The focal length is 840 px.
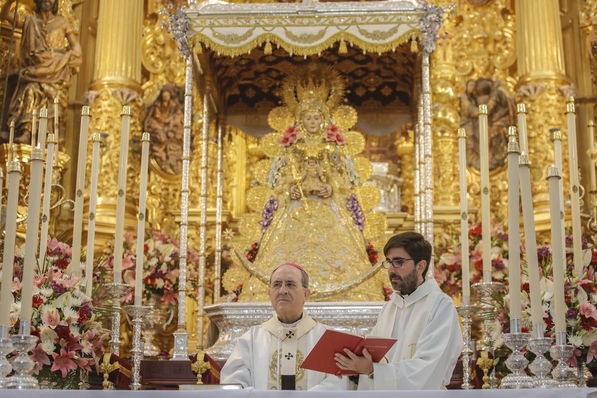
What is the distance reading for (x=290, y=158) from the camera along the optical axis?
7562mm

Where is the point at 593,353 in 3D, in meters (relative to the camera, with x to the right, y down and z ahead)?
(1.51, 0.80, 4.32)

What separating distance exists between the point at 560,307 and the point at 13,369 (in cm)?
229

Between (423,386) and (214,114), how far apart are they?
5.06m

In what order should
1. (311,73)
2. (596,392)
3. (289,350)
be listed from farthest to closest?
(311,73), (289,350), (596,392)

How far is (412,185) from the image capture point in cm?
869

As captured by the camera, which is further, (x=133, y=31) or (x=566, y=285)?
(x=133, y=31)

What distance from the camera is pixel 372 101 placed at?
327 inches

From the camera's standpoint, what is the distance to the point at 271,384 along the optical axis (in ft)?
13.6

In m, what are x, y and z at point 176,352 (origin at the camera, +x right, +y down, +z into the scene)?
(-0.84, 1.05, 5.78)

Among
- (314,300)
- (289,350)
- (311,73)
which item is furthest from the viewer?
(311,73)

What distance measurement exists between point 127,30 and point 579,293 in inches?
231

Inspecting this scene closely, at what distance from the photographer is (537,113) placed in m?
8.47

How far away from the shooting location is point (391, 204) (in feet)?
28.2

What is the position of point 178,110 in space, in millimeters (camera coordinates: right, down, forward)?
(-1290, -953, 9047)

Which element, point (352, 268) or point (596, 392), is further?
point (352, 268)

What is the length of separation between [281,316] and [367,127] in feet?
14.3

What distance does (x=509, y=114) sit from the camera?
8.86m

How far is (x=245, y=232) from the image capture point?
7.56m

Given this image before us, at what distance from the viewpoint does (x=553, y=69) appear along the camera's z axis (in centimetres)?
856

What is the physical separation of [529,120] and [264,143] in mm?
2755

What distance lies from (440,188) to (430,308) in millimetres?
4920

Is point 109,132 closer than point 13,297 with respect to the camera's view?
No
